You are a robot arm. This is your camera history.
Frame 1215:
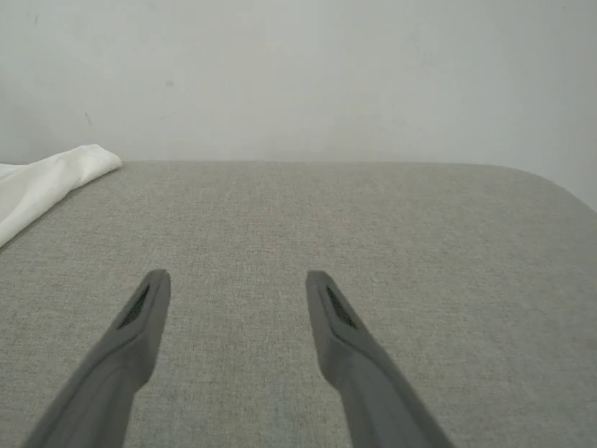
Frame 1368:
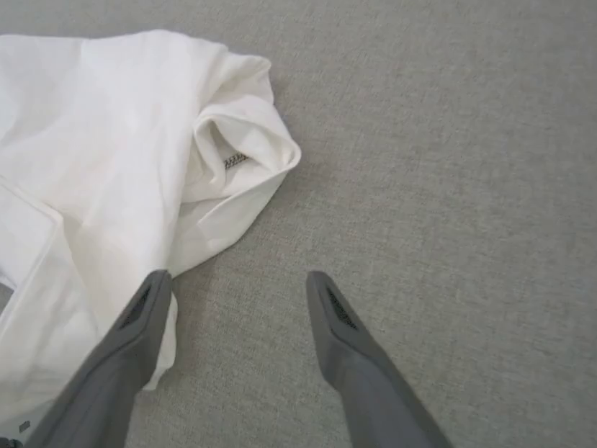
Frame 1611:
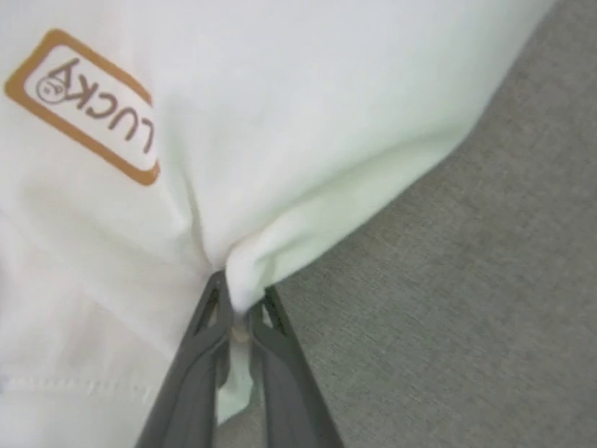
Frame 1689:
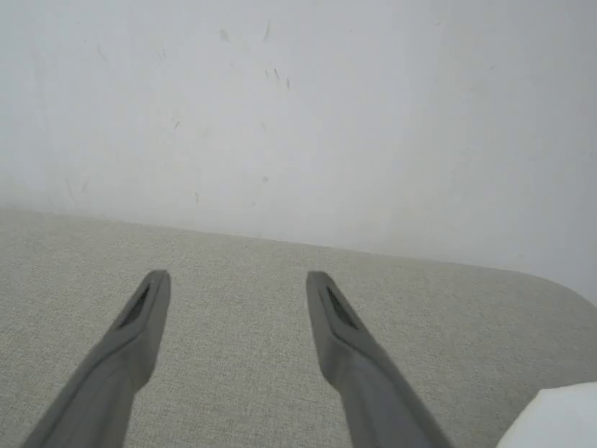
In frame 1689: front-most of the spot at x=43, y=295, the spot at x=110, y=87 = the spot at x=43, y=295
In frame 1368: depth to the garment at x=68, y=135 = 8.3 inches
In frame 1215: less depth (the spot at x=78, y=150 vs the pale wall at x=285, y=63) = the spot at x=78, y=150
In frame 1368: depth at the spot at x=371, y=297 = 7.2 inches
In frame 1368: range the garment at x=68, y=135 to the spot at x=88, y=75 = 1.8 inches
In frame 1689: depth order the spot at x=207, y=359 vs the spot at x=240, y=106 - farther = the spot at x=240, y=106
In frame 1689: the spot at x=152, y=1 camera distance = 19.4 inches
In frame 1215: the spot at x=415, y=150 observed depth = 21.4 inches
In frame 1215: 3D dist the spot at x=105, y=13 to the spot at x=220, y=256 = 14.4 inches
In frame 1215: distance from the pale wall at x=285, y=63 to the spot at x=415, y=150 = 8.6 inches
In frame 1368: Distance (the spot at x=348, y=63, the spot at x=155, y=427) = 10.2 inches
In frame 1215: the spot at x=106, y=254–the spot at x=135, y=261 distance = 0.9 inches
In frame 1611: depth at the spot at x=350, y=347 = 6.0 inches
